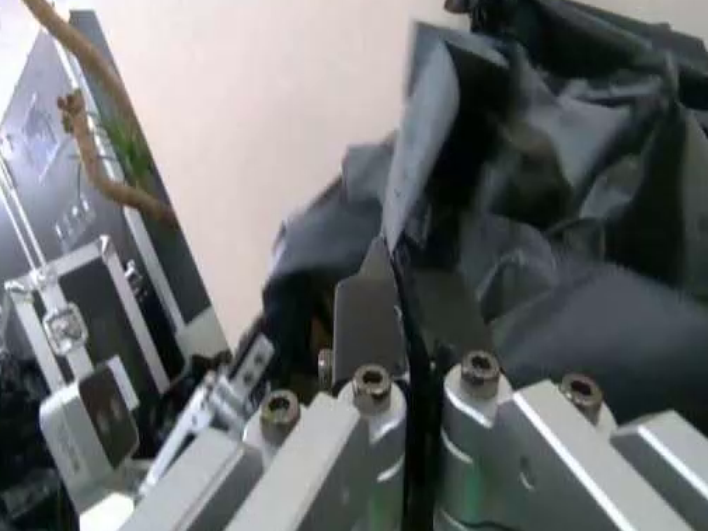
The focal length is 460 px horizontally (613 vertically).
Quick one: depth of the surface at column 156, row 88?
73.4 centimeters.

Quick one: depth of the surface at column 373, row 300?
10.8 centimeters.

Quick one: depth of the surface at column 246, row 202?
69.6 centimeters.

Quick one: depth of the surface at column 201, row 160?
72.3 centimeters.

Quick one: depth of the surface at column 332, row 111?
56.8 centimeters.

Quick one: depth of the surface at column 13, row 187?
173.4 centimeters.

